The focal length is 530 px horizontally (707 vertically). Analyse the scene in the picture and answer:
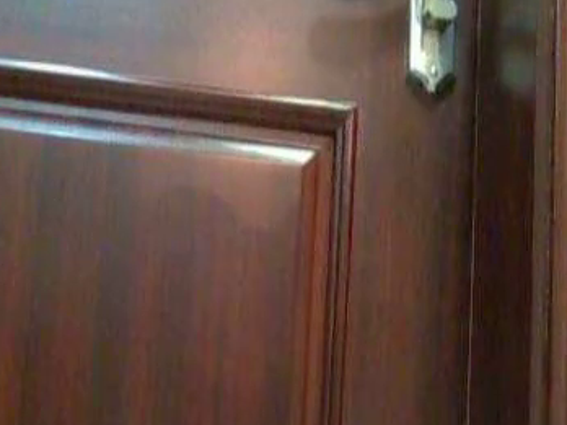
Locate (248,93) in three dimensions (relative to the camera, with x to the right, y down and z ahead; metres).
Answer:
(-0.034, -0.082, 0.506)

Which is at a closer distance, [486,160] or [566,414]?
[566,414]

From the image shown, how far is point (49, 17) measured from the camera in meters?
0.491

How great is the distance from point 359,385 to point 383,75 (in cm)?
22.2

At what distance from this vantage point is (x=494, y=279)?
0.464 m

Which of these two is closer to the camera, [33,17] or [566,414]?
[566,414]

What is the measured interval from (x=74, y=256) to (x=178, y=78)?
155 mm

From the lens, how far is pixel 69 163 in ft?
1.564

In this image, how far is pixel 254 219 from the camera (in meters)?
0.493

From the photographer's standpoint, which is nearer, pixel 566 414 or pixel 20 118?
pixel 566 414

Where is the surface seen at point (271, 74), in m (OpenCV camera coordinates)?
(-0.013, -0.097, 0.511)

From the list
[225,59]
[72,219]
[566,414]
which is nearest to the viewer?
[566,414]

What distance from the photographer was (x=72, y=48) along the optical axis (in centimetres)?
49.0

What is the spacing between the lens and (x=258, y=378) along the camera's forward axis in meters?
0.474

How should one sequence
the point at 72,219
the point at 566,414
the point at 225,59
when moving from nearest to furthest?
the point at 566,414
the point at 72,219
the point at 225,59

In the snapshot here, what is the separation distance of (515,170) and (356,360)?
0.181 metres

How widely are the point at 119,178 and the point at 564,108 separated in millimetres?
368

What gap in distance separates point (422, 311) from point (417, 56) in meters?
0.182

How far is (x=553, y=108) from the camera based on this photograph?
1.391ft

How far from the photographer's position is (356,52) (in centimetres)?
52.5

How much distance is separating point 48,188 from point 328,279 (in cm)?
26.2

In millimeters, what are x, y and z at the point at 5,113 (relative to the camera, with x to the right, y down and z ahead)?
(-252, -67, 475)

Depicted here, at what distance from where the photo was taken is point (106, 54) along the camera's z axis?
0.493 meters
